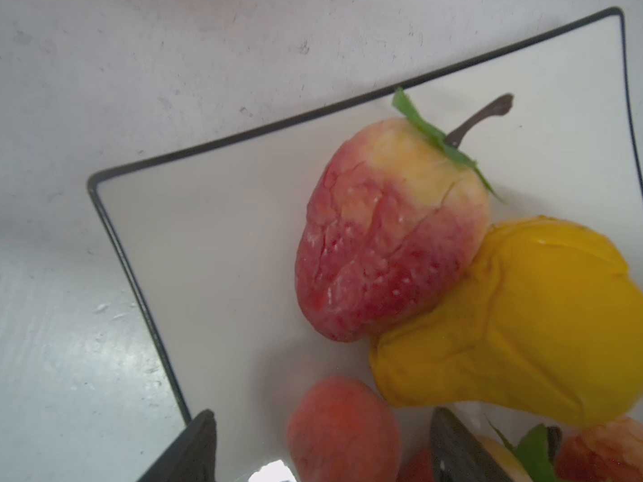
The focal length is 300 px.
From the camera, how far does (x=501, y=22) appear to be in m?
0.16

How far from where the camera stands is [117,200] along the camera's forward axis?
11.9 cm

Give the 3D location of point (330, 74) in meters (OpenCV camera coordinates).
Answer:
(0.003, -0.072, 0.140)

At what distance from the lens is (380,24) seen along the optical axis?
14.6 cm

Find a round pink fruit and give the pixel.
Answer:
(344, 439)

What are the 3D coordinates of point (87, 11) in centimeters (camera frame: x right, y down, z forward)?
(-9.9, -9.1, 12.0)

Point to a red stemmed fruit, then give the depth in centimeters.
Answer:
(386, 234), 8.9 centimeters

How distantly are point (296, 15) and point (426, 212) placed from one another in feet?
0.36

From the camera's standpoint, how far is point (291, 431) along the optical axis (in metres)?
0.11

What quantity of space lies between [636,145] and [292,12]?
0.606ft

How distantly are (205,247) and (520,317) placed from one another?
110 mm

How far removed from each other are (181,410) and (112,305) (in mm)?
50

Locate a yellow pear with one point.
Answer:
(528, 318)

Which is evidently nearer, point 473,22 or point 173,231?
point 173,231

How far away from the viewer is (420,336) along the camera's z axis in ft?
0.33

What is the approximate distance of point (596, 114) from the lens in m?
0.16

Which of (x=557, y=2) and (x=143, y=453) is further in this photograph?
(x=557, y=2)

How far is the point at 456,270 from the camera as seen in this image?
0.301 ft

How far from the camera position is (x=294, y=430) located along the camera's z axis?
108mm

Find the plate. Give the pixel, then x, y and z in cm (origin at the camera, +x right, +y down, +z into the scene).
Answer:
(211,216), at (-4.7, -0.9, 12.4)

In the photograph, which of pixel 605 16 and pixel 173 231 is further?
pixel 605 16
